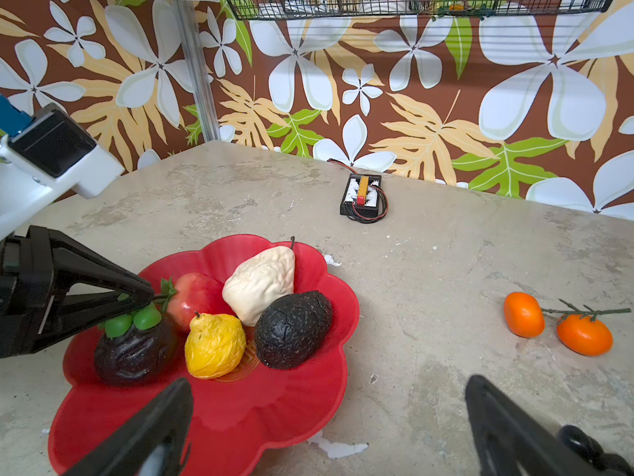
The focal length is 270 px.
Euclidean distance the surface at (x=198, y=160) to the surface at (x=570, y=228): 800 millimetres
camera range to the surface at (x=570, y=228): 443 millimetres
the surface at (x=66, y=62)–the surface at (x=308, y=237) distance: 598 millimetres
